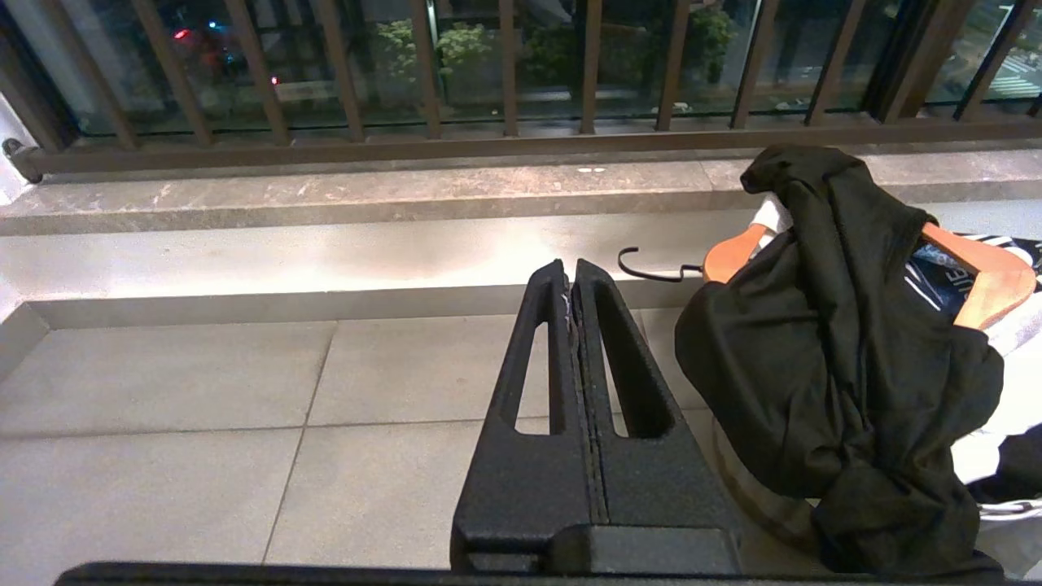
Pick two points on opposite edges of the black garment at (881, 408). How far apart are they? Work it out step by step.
Actual span ≈ 32.5 cm
Endpoints: (773, 240), (972, 548)
Span in the image = √((972 - 773)² + (548 - 240)²) = 367 px
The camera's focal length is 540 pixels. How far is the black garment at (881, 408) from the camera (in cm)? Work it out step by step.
Distance = focal length × actual span / span in the image = 540 × 32.5 / 367 = 47.8 cm
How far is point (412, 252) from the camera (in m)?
0.932
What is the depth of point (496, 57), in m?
0.825
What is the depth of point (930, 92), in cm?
89.4
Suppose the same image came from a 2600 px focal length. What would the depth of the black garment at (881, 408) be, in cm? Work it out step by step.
Distance = focal length × actual span / span in the image = 2600 × 32.5 / 367 = 230.2 cm
